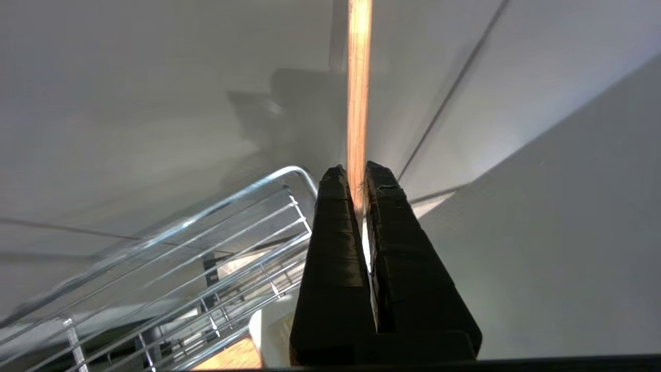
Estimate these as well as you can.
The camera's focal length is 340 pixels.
Input: Give me the depth of pixel (51, 268). (in cm) Return JSON.
Output: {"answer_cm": 31.6}
Input: Depth reading at pixel (403, 164) (cm)? Return JSON.
Output: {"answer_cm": 37.3}
Input: I want to know how far pixel (422, 182) is from the camera. (in cm) Return JSON.
Output: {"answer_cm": 49.2}
Input: From this vantage point, how far off is pixel (413, 172) (cm)? Return JSON.
Output: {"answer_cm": 42.3}
